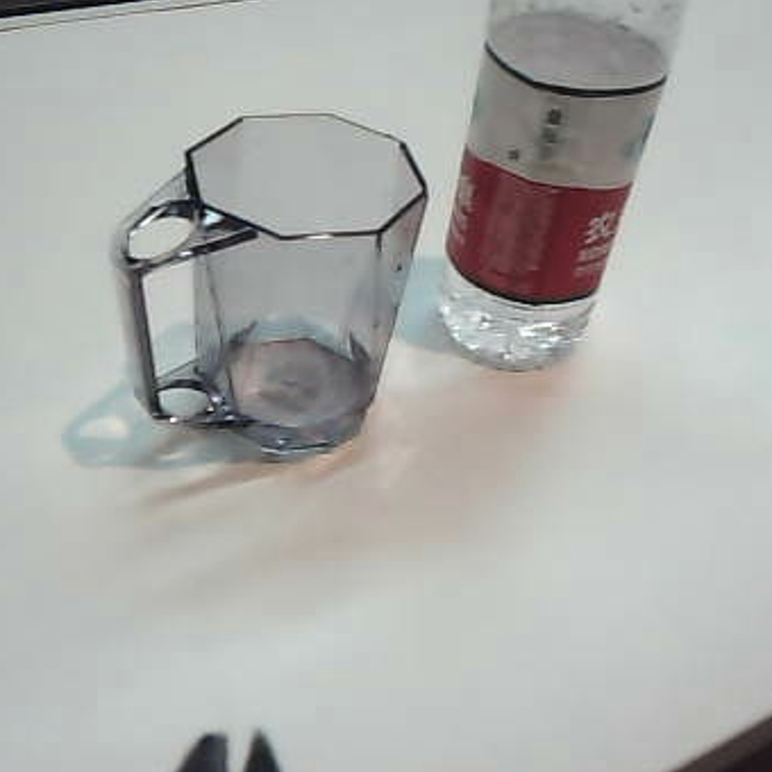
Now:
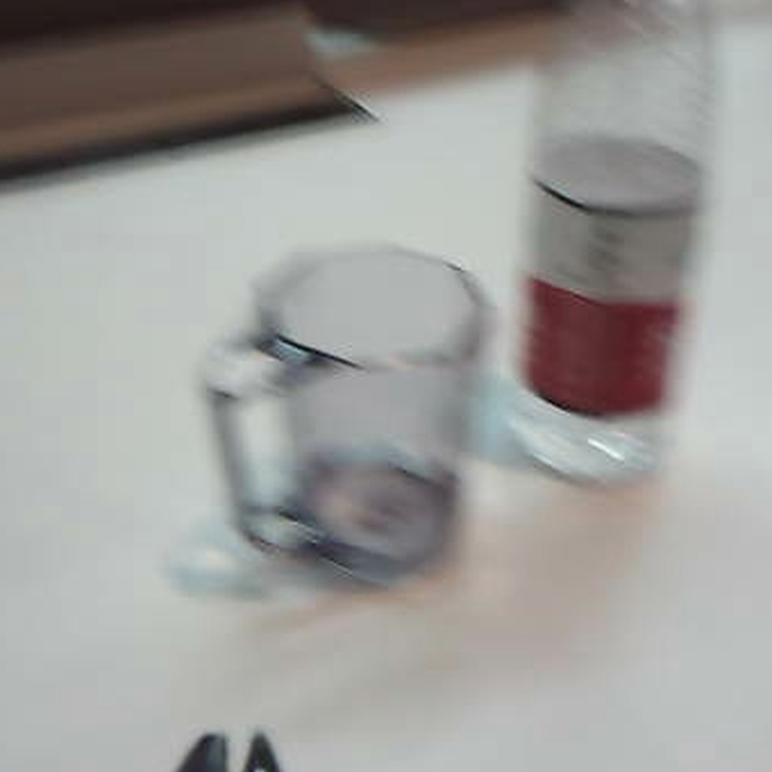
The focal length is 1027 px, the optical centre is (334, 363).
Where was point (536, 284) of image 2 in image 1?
[473, 161]
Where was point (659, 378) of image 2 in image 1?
[592, 262]
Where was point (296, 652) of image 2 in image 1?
[197, 524]
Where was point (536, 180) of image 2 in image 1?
[489, 52]
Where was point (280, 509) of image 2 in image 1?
[188, 381]
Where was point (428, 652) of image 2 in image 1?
[332, 530]
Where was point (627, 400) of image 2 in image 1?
[556, 284]
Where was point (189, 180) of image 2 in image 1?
[122, 31]
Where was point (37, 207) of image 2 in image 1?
out of view
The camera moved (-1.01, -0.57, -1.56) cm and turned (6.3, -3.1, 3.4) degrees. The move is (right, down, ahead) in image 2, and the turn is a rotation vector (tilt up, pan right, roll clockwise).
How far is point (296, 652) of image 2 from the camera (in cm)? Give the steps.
Same point in image 1: (197, 524)
Lens distortion: small
With the camera's turn undone = (197, 524) rotated by (-6.3, 3.1, -3.4) degrees = (264, 647)
Shift in x = 264 - 296 = -32 px
Pixels from centre = 264 - 334 = -70 px
Depth = (focal length * move right - pixels from centre * move ahead) / shift = (1027 * (-1.01) - (-70) * (-1.56)) / (-32) = (-1037.27 - 109.2) / (-32) = -1146.47 / (-32) = 35.8 cm
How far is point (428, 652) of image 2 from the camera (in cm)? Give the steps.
Same point in image 1: (332, 530)
Lens distortion: small
With the camera's turn undone = (332, 530) rotated by (-6.3, 3.1, -3.4) degrees = (402, 647)
Shift in x = 402 - 428 = -26 px
Pixels from centre = 402 - 334 = 68 px
Depth = (focal length * move right - pixels from centre * move ahead) / shift = (1027 * (-1.01) - 68 * (-1.56)) / (-26) = (-1037.27 - (-106.08)) / (-26) = -931.19 / (-26) = 35.8 cm
